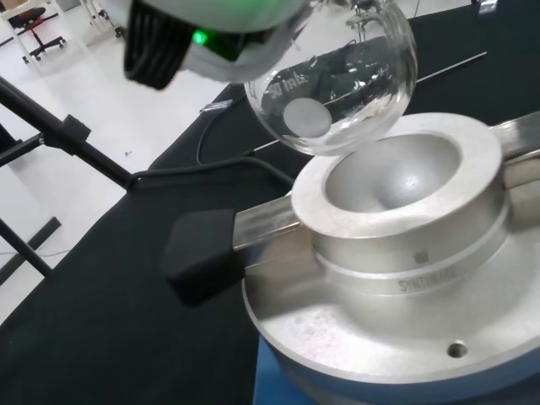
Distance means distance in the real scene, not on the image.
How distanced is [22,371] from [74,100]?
400.4 centimetres

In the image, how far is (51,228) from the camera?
2.32m

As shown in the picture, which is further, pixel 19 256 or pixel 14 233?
pixel 19 256

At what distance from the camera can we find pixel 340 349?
6.64 inches

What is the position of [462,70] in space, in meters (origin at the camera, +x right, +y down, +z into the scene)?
(0.182, -0.127, 0.497)

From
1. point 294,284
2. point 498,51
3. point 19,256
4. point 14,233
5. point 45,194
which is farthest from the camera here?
point 45,194

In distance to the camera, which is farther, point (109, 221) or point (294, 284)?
point (109, 221)

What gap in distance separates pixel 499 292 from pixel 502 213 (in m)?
0.03

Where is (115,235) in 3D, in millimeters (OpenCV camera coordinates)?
(-151, 31, 497)

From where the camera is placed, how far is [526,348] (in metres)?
0.14

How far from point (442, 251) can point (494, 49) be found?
0.41 m

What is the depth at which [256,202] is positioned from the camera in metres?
0.45

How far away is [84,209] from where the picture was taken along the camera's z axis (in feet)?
7.78

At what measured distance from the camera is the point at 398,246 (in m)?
0.17

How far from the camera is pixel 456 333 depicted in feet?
0.52

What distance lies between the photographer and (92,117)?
3.49 m

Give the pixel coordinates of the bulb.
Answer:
[333,80]

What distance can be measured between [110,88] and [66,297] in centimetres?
379.3

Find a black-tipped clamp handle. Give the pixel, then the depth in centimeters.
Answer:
(203,254), 19.9 centimeters
